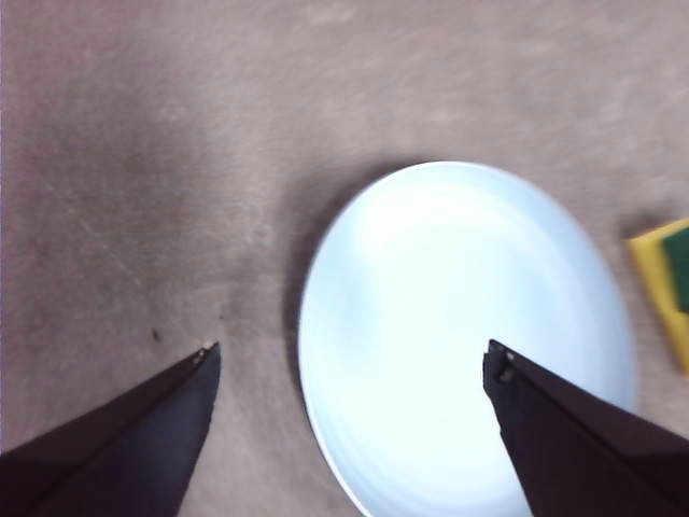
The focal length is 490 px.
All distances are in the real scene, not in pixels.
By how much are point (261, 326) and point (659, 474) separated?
185mm

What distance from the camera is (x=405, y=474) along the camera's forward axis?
0.753 feet

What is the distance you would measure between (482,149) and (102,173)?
219mm

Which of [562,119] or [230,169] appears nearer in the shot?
[230,169]

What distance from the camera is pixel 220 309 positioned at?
8.95 inches

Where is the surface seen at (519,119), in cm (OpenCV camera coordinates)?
(11.3, -9.5, 33.4)

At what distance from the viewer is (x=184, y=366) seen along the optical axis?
0.373ft

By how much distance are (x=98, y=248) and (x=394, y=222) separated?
0.145m

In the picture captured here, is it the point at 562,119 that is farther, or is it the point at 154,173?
the point at 562,119

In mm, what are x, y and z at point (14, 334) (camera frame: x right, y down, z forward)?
(-134, 30, 195)

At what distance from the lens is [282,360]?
0.763 ft

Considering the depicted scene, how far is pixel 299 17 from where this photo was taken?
0.949 ft

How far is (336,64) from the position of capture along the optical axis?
290 millimetres

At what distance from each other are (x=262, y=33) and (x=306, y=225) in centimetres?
11.5

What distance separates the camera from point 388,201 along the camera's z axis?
0.265 m

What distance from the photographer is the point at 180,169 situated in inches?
9.35

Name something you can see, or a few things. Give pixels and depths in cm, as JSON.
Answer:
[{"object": "plate", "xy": [463, 324], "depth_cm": 27.0}]

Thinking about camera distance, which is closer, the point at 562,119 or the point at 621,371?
the point at 621,371
